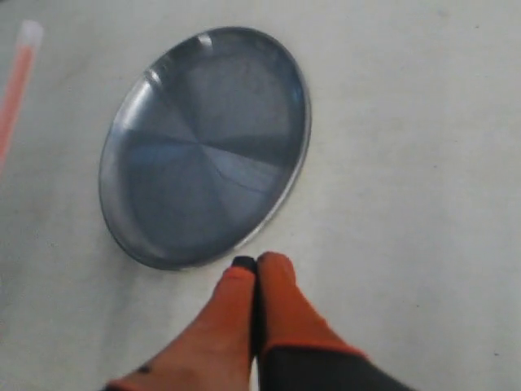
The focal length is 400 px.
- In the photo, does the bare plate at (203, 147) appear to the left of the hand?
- yes
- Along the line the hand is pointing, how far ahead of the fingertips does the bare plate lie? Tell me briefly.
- 31.3 centimetres.
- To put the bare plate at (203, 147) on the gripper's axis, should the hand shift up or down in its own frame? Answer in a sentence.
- Go down.
